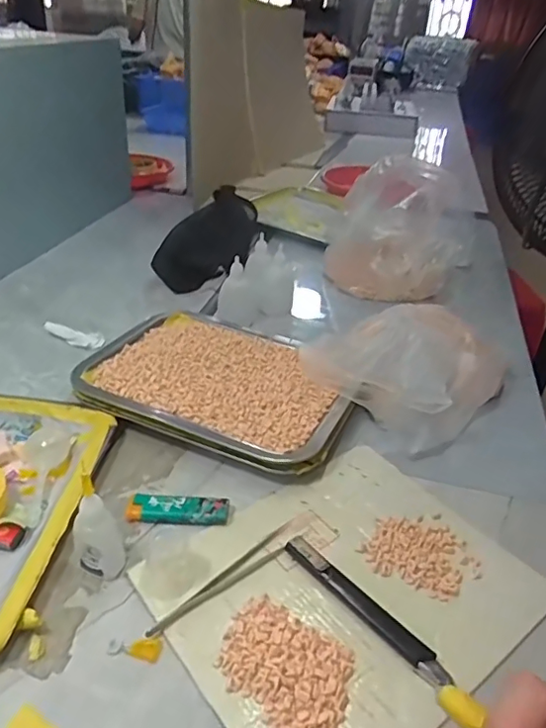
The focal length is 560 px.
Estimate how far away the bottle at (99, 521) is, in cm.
37.5
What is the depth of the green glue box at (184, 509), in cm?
44.0
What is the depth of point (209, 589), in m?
0.387
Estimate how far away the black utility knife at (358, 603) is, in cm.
37.6
